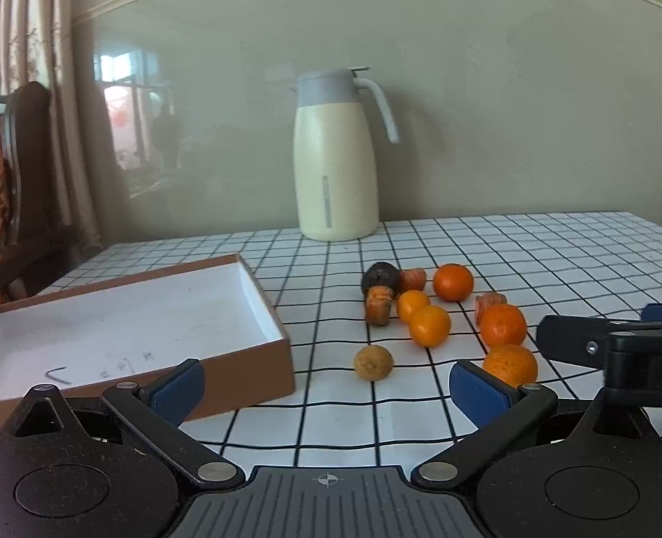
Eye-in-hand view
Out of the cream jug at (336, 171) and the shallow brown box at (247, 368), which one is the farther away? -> The cream jug.
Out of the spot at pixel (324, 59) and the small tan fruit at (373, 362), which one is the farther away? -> The spot at pixel (324, 59).
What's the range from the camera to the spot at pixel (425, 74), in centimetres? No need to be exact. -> Somewhere near 62 centimetres.
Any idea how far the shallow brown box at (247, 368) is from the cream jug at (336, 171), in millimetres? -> It's about 389 millimetres.
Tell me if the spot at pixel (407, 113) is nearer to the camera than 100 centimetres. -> yes
